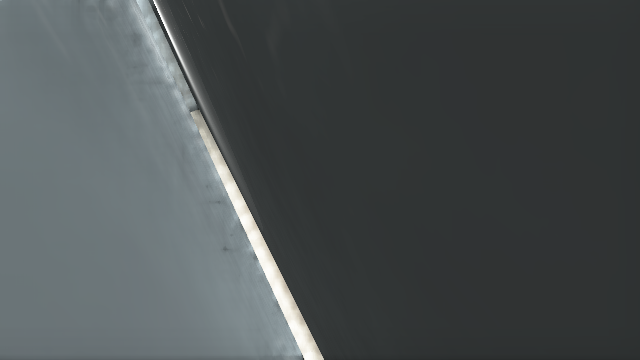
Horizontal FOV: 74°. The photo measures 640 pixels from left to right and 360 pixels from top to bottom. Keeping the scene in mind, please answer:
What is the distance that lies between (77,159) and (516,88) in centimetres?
9.3

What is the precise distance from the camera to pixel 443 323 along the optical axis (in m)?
0.168

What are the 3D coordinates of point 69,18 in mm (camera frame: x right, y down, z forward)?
(-99, -64, 169)

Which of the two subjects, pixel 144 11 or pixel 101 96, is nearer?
pixel 101 96

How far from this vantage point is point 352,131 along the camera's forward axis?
0.168m

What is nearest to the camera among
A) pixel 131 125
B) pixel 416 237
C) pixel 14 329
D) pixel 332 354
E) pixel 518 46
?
pixel 14 329

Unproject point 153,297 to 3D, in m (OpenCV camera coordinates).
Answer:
(-0.041, 0.029, 0.104)

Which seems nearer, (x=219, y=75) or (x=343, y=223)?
(x=343, y=223)

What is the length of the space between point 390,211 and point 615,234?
0.331ft

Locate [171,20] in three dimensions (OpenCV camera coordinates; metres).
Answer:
(-0.408, -0.438, 1.171)

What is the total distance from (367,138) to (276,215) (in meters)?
0.603

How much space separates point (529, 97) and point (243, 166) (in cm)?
100.1

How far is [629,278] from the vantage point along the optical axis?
0.070m

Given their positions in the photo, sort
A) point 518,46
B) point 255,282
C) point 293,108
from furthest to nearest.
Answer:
1. point 255,282
2. point 293,108
3. point 518,46

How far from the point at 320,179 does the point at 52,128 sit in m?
0.184

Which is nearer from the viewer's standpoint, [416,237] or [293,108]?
[416,237]

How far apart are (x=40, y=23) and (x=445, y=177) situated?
0.121 meters

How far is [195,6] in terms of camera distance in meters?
0.482

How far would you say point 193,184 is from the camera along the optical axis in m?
0.388

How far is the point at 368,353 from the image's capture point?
41.9cm

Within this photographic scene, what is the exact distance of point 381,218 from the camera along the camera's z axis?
18.3 cm

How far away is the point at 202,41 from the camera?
591mm

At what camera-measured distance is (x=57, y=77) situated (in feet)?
0.368
